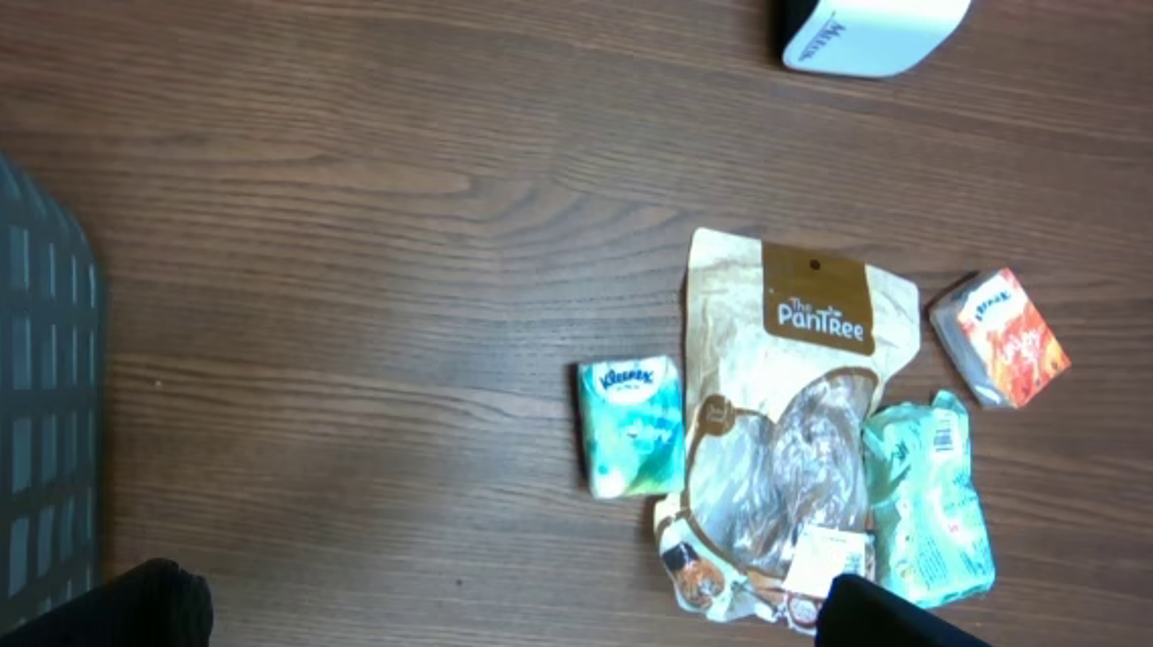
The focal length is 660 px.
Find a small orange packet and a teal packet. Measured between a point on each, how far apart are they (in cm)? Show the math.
Small orange packet: at (993, 331), depth ~ 40.1 cm
Teal packet: at (934, 546), depth ~ 38.9 cm
Gap in the image plane ~ 13.6 cm
Depth gap = 40.1 - 38.9 = 1.2 cm
Straight-line distance = sqrt(gap in the image plane**2 + depth gap**2) = sqrt(13.6**2 + 1.2**2) = 13.7 cm
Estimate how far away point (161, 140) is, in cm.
35.7
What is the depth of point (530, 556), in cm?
38.2
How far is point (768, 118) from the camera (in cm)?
41.1
